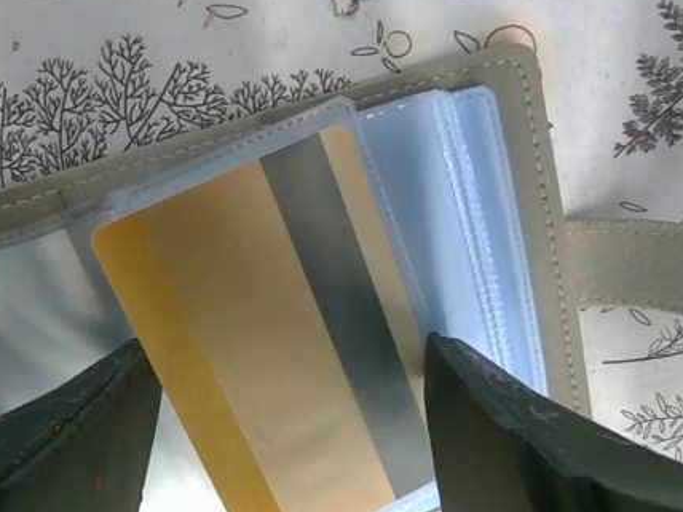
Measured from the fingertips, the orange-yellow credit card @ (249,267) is 2.8cm away.
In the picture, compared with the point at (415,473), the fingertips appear higher.
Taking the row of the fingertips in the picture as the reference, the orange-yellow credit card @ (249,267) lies above it.
